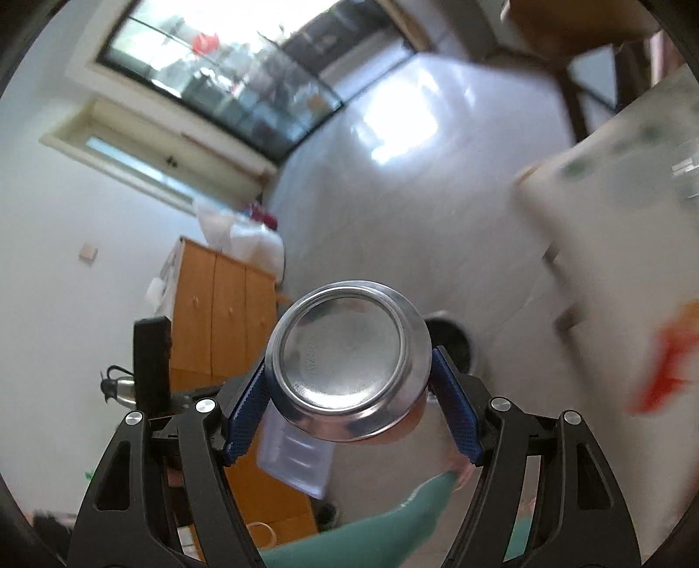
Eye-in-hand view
1. Range to the spot at 430,86?
134 centimetres
2. Range to the spot at 214,306?
100 centimetres
3. Range to the spot at 260,188?
235 centimetres
4. Range to the spot at 415,200?
115 centimetres
5. Range to the spot at 191,130?
171 centimetres
6. Range to the spot at 276,119?
201 centimetres
